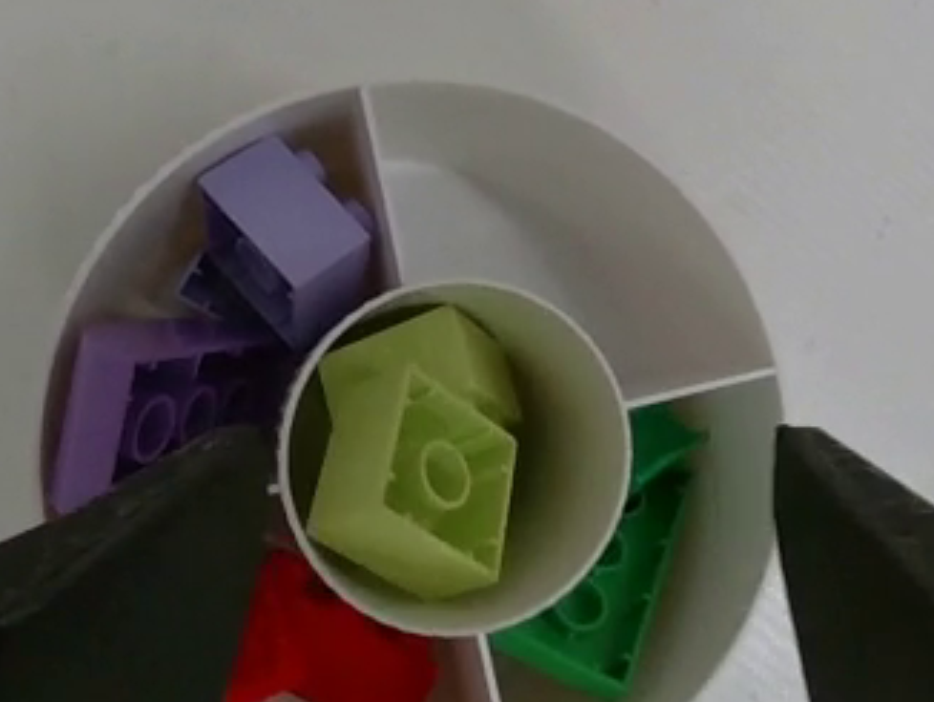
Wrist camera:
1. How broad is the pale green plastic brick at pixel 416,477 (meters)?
roughly 0.035 m
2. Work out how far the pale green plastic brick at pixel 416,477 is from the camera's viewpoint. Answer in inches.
7.9 in, roughly.
